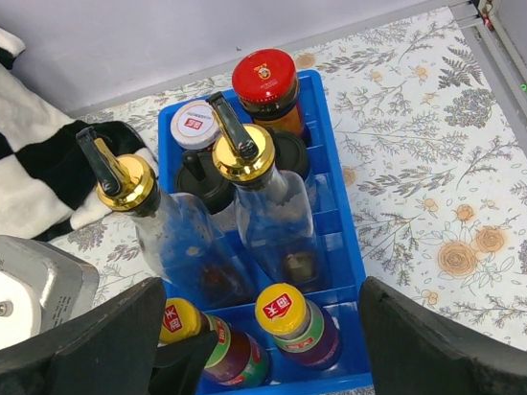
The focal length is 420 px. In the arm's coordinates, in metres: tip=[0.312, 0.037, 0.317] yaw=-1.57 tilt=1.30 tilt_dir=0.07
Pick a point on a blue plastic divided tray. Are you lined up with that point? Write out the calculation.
Blue plastic divided tray: at (298, 383)
Spot straight below the gripper: (322, 361)
Error right in the image ~ -0.022 m
Error up in the image ~ -0.016 m
Image right, in the arm's axes = (cos(yaw), sin(yaw)) = (cos(-1.57), sin(-1.57)) = (0.001, -1.000)
Image up, in the arm's axes = (-sin(yaw), cos(yaw)) = (1.000, 0.001)
Move = error right * image right + error up * image up = -0.022 * (0.001, -1.000) + (-0.016) * (1.000, 0.001) = (-0.016, 0.022) m
New position = tip + move = (0.312, 0.037) + (-0.016, 0.022) = (0.296, 0.059) m
Length of the move = sqrt((-0.016)**2 + 0.022**2) = 0.027 m
Lined up (within 0.02 m)? 0.027 >= 0.02, so no
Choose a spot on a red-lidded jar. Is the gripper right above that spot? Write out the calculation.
Red-lidded jar: at (264, 74)
Spot straight below the gripper: (322, 361)
Error right in the image ~ -0.037 m
Error up in the image ~ 0.271 m
Image right, in the arm's axes = (cos(yaw), sin(yaw)) = (cos(-1.57), sin(-1.57)) = (0.001, -1.000)
Image up, in the arm's axes = (-sin(yaw), cos(yaw)) = (1.000, 0.001)
Move = error right * image right + error up * image up = -0.037 * (0.001, -1.000) + 0.271 * (1.000, 0.001) = (0.271, 0.037) m
New position = tip + move = (0.312, 0.037) + (0.271, 0.037) = (0.583, 0.074) m
Length of the move = sqrt(0.271**2 + 0.037**2) = 0.274 m
Lined up (within 0.02 m)? 0.274 >= 0.02, so no
